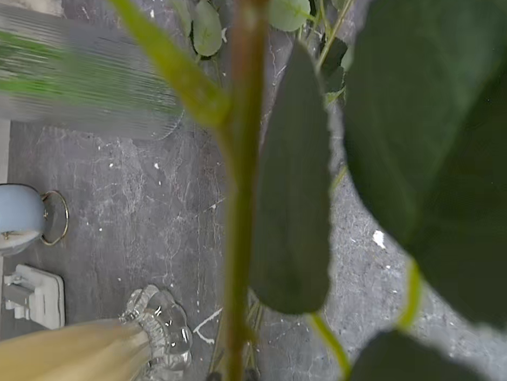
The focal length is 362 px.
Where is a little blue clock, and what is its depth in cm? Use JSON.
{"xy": [1, 217], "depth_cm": 39.6}
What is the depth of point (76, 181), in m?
0.44
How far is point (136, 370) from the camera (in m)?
0.32
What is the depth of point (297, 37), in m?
0.27
